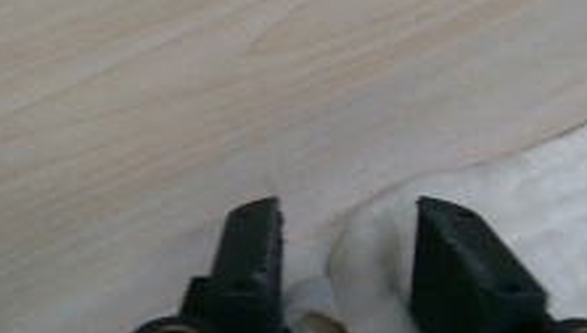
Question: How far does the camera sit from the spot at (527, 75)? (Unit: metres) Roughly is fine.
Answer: 0.14

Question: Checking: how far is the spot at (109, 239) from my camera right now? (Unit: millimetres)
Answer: 119

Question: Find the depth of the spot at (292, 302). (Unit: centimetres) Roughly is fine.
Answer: 10

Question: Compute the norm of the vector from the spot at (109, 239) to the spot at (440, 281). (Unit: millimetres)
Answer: 70

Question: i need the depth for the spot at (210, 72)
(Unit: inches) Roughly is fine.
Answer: 6

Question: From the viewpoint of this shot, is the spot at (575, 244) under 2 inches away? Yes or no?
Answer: no

